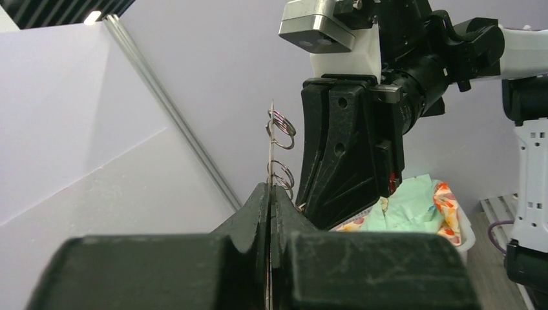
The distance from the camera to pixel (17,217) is 551 millimetres.
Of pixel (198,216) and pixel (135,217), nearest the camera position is pixel (135,217).
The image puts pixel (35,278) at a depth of 544 millimetres.
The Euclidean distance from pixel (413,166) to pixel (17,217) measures 921 millimetres.
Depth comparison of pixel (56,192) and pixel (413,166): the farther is pixel (413,166).
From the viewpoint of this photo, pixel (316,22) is 170 millimetres away.
